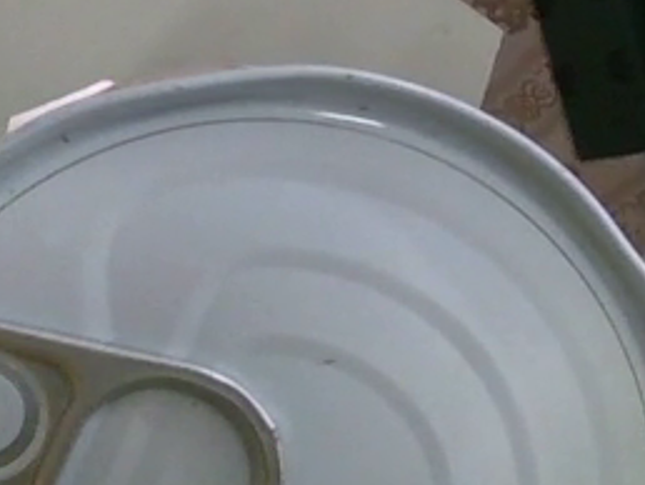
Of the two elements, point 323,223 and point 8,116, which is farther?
point 8,116

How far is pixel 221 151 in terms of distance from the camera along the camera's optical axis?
8.1cm

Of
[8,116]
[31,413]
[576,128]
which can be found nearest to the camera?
[31,413]

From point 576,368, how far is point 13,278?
0.149 feet

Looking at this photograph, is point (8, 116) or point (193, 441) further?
point (8, 116)

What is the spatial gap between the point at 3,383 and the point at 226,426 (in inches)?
0.68

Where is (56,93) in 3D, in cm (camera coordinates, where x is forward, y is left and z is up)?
(22.8, 6.4, 3.6)

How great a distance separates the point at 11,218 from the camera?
0.077 meters

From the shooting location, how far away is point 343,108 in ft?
0.272

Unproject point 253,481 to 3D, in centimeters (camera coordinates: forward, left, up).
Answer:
(7.7, 0.5, -1.8)

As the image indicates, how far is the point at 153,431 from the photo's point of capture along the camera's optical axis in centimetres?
7.6

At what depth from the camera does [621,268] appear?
0.081 m

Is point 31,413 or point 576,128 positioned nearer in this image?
point 31,413

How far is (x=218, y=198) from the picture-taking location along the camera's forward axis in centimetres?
8.0

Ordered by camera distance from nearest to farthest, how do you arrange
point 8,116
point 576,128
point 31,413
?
point 31,413 → point 576,128 → point 8,116

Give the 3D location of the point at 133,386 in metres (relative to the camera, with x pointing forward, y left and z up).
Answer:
(0.075, 0.015, -0.011)

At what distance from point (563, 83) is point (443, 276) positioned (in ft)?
0.396

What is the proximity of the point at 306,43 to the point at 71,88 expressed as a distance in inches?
3.18

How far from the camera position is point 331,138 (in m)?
0.082

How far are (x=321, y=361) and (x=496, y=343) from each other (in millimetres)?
14

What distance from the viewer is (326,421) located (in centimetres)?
7.8

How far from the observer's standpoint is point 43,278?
0.251 feet

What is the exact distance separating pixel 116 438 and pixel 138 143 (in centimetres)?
2.4
